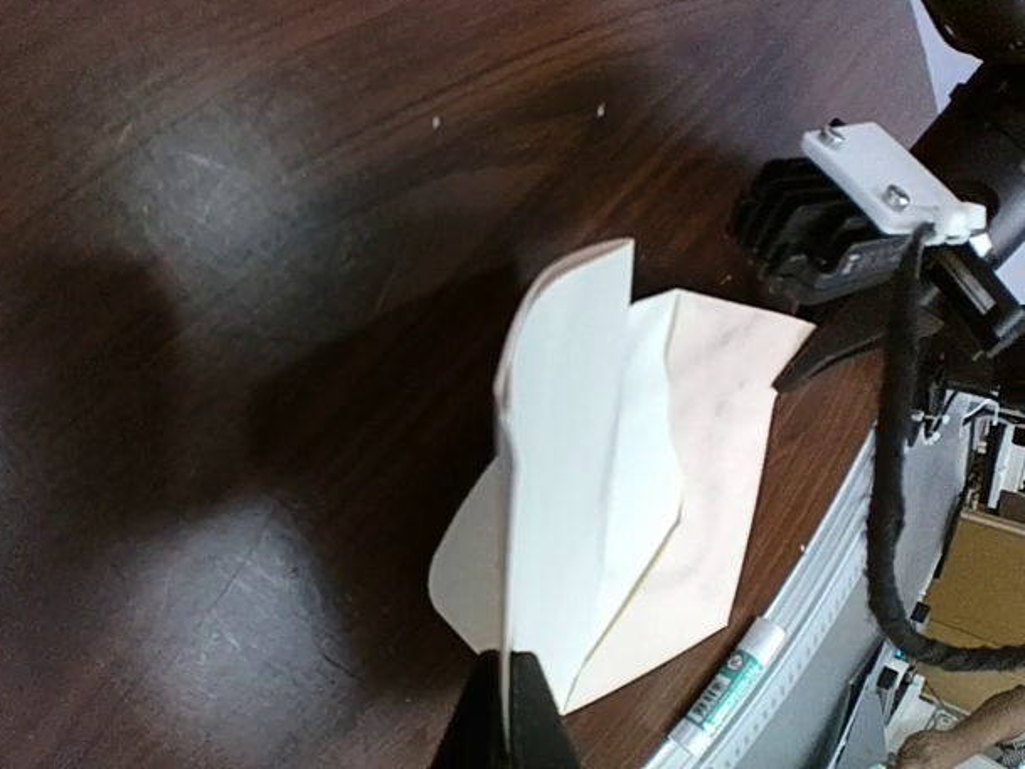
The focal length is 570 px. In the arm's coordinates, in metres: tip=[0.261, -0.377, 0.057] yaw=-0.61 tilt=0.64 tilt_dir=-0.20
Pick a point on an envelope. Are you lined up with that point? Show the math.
Envelope: pixel (645, 431)
Where the gripper would land if lowered vertically: (384, 557)
Offset right in the picture ≈ 0.089 m
Offset up in the picture ≈ 0.022 m
Picture right, in the arm's axes = (cos(yaw), sin(yaw)) = (cos(-0.61), sin(-0.61)) = (0.820, -0.573)
Picture up, in the arm's axes = (-sin(yaw), cos(yaw)) = (0.573, 0.820)
Move = offset right * picture right + offset up * picture up = 0.089 * (0.820, -0.573) + 0.022 * (0.573, 0.820) = (0.086, -0.033) m
Target = tip + move = (0.261, -0.377) + (0.086, -0.033) = (0.347, -0.410) m
Length of the move = sqrt(0.086^2 + (-0.033)^2) = 0.092 m
Lined up (within 0.02 m)? 0.092 >= 0.02, so no
